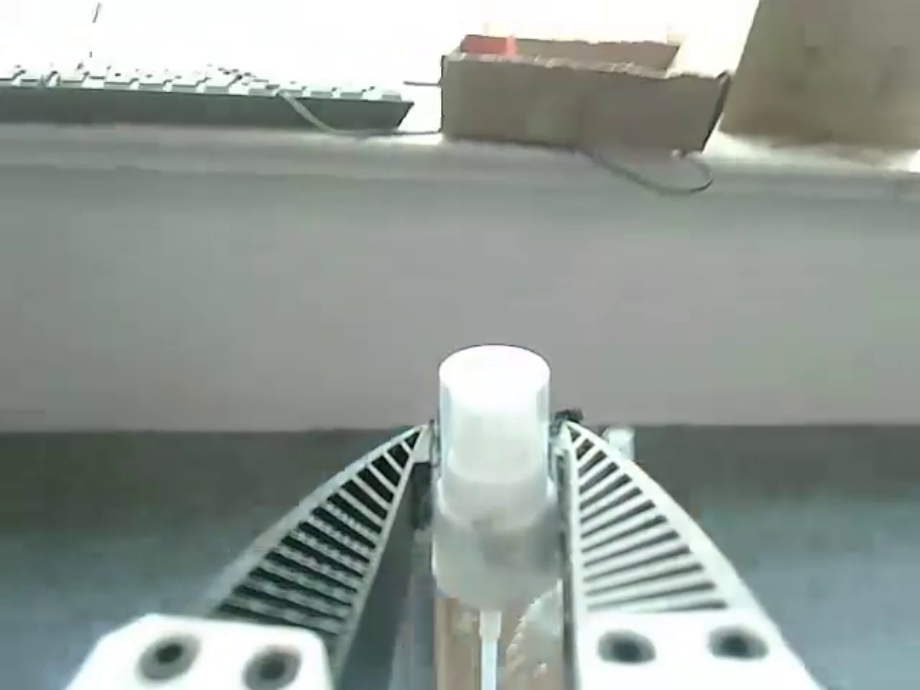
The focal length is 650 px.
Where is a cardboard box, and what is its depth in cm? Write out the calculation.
Location: (569, 94)
Edges: (442, 90), (724, 100)
Apparent span = sqrt((724 - 442)^2 + (100 - 90)^2) = 282 px
True span ≈ 18.2 cm
Depth = focal length * true span / apparent span = 650 * 18.2 / 282 = 42.0 cm
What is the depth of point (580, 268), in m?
0.542
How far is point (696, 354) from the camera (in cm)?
60.1
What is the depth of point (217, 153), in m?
0.446
